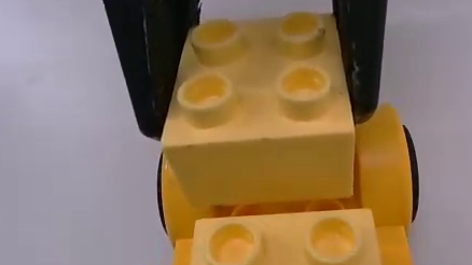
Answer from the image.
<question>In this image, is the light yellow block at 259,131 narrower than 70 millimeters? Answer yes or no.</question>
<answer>yes</answer>
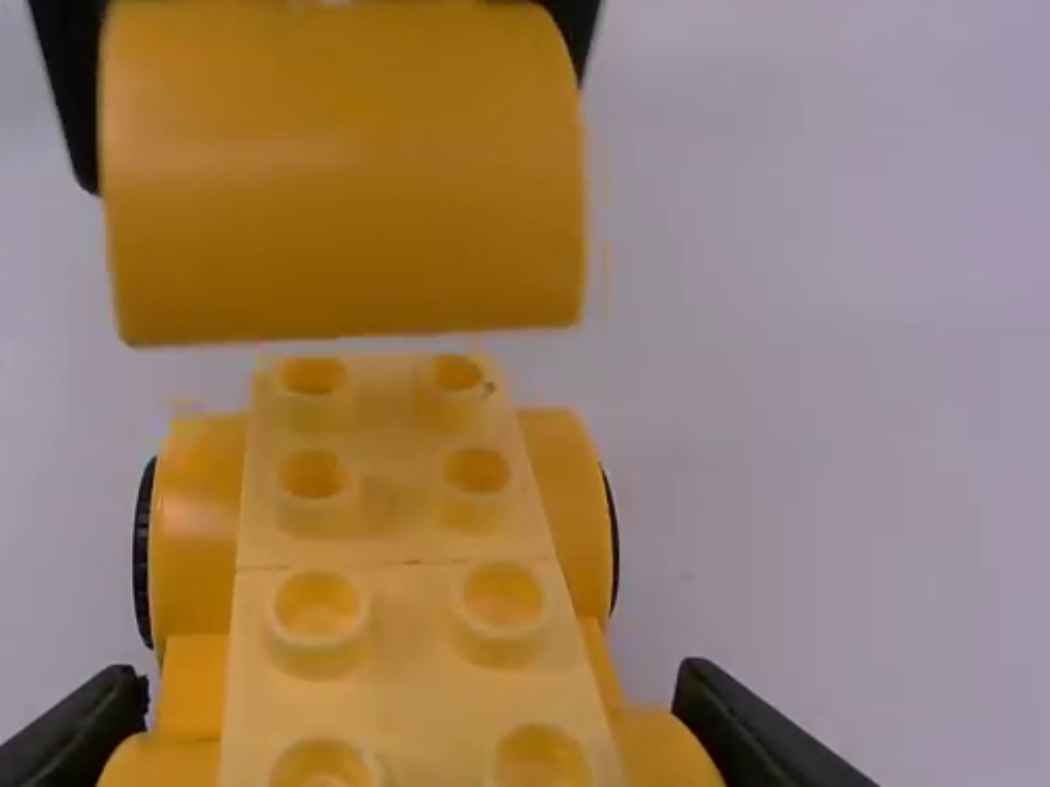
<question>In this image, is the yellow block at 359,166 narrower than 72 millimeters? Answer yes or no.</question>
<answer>yes</answer>
